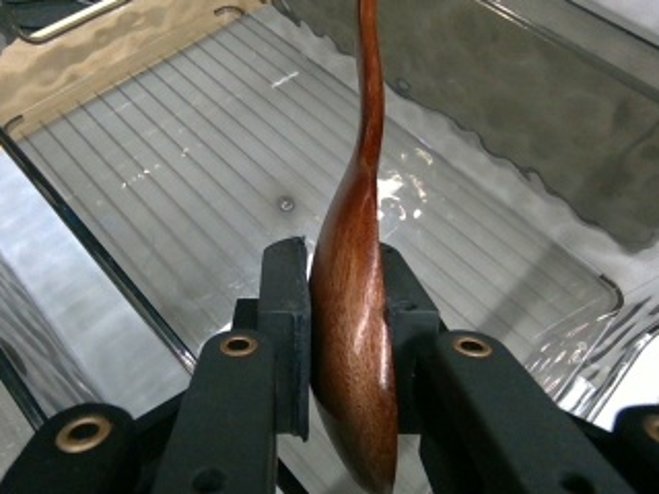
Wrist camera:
1. When you look at this photo, can you tell me which of the two, pixel <202, 165> or pixel <279, 293>, is positioned farther away from the camera that took it? Use a full sentence.
For pixel <202, 165> versus pixel <279, 293>, the deeper object is pixel <202, 165>.
2. In this picture, how far from the camera is pixel <565, 348>? (in centimeters) Use a full sentence.
From the lens, pixel <565, 348> is about 18.3 cm away.
3. What is the depth value of pixel <163, 346>? (in centimeters) Use a full sentence.
Measured from the camera, pixel <163, 346> is 16.7 cm away.
4. Find the difference in distance from the camera, pixel <239, 85> versus pixel <592, 58>. (in centimeters) Use a full sentence.
From the viewpoint, pixel <239, 85> is farther than pixel <592, 58> by approximately 7.6 cm.
5. What's the camera's distance to pixel <169, 91>? (in centimeters) Use a full sentence.
Measured from the camera, pixel <169, 91> is 22.5 cm away.
6. Can you measure pixel <163, 346> to pixel <239, 85>? (in centimeters) Use a full sentence.
From pixel <163, 346> to pixel <239, 85> it is 14.0 cm.
